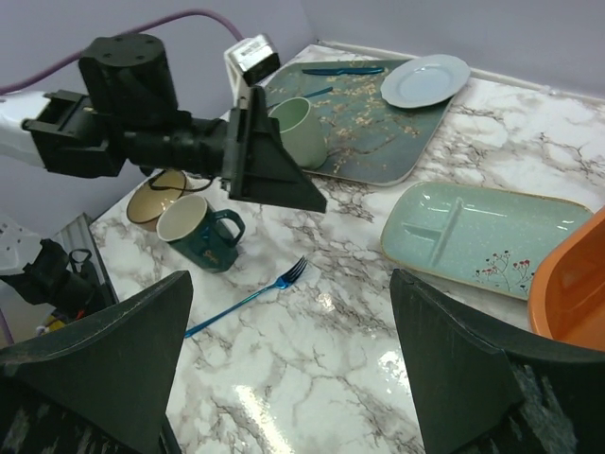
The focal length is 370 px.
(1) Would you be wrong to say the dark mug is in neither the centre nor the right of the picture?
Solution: no
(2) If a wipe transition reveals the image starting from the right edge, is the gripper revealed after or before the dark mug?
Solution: before
